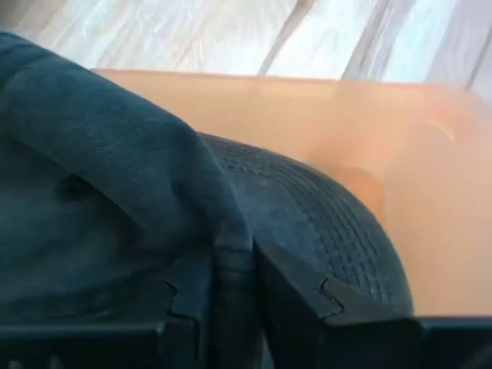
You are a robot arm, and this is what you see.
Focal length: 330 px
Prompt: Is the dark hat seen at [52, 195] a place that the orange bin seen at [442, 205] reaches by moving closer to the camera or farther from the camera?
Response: closer

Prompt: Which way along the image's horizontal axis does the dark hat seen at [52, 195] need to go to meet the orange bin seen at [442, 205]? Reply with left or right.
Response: right

